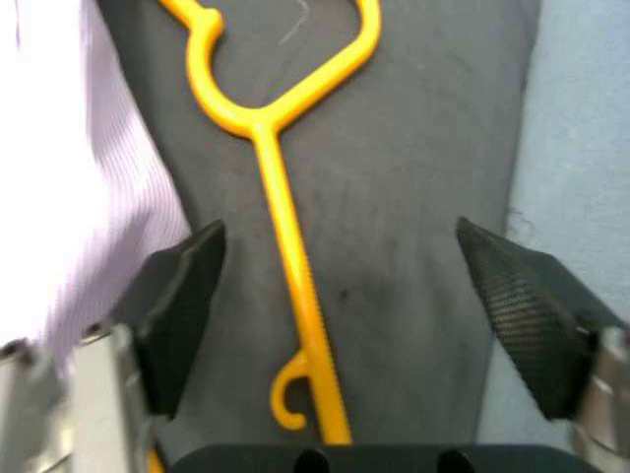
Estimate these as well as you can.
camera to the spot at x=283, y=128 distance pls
0.16 m
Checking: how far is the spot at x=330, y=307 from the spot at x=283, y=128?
0.07 m
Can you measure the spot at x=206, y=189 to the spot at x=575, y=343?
0.14 m
